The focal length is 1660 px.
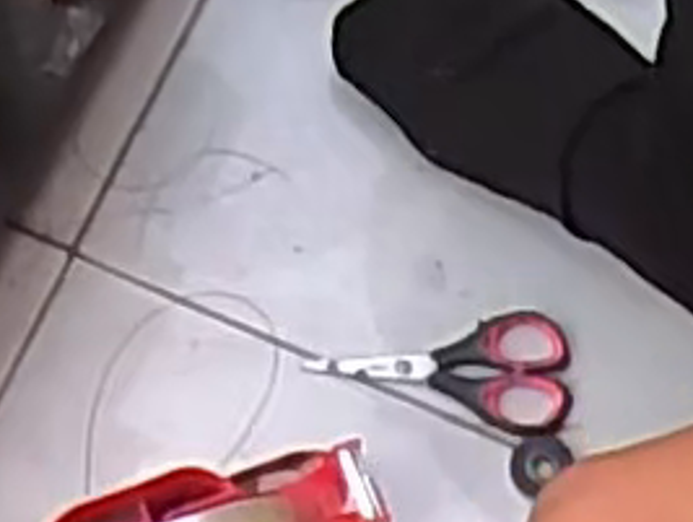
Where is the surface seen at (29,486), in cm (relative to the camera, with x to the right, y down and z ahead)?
(-14.5, 10.3, 75.8)

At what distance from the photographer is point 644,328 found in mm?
788

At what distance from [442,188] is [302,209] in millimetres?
69

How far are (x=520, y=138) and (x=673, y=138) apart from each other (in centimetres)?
7.9

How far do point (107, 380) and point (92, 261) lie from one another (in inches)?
2.29

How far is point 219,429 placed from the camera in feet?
2.526

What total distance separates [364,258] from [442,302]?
43 mm

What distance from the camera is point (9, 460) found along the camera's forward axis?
761 mm

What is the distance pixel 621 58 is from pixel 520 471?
195mm

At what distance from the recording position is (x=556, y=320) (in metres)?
0.789

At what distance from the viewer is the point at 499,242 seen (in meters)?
0.805

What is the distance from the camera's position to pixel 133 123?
81.1 cm

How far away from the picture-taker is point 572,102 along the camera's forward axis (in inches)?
30.30

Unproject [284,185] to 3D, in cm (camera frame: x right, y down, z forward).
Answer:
(-3.0, -3.7, 80.8)

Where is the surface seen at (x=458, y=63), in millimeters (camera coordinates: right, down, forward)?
(52, -92, 780)

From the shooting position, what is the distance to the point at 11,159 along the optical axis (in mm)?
740

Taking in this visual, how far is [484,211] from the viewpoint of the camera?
0.811 m

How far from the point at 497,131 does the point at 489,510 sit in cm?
17.3
